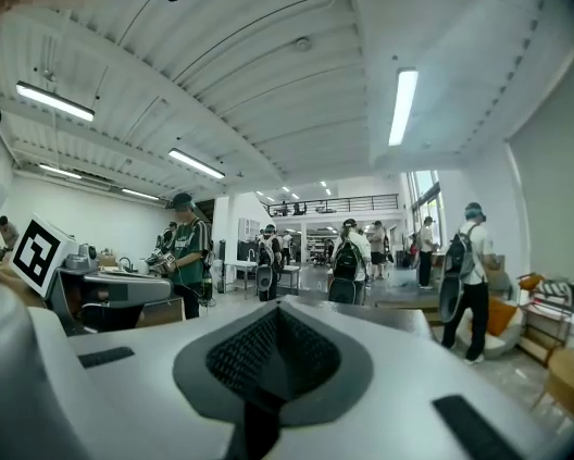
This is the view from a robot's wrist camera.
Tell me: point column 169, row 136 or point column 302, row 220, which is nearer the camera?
point column 169, row 136

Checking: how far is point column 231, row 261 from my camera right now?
3.89 m

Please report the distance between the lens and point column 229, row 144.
2.39 m

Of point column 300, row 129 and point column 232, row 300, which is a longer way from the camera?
point column 232, row 300

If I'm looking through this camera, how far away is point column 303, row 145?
2.49 m

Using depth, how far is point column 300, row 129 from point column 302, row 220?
3.09 m

